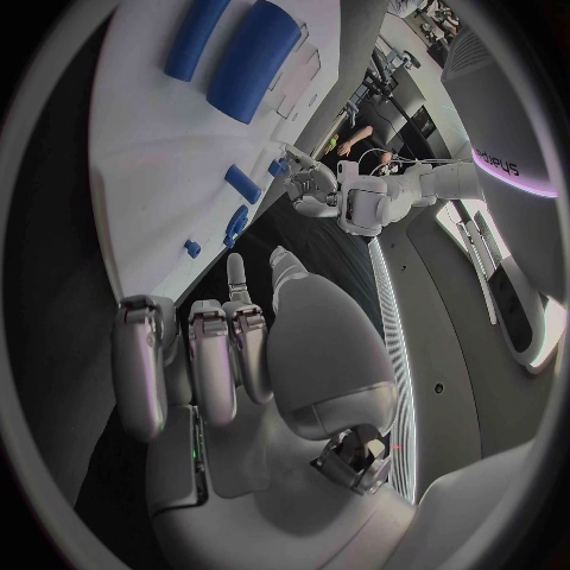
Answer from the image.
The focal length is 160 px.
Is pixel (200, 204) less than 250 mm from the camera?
yes

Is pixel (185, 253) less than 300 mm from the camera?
yes

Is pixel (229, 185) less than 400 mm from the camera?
yes

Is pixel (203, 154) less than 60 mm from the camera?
no

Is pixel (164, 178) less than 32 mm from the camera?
no

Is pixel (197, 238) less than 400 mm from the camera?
yes

